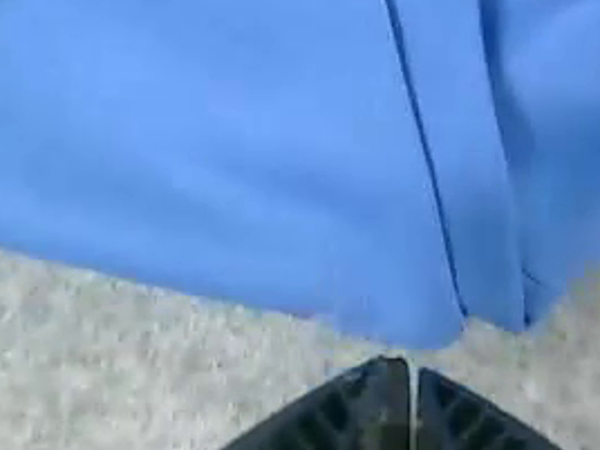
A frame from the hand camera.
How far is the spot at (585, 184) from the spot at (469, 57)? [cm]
2.9 cm
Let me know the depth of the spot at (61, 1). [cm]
15.1 cm
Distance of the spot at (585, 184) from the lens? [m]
0.160 m
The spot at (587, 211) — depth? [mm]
161 mm
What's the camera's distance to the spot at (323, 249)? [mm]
159 mm
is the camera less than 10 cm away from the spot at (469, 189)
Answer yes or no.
No
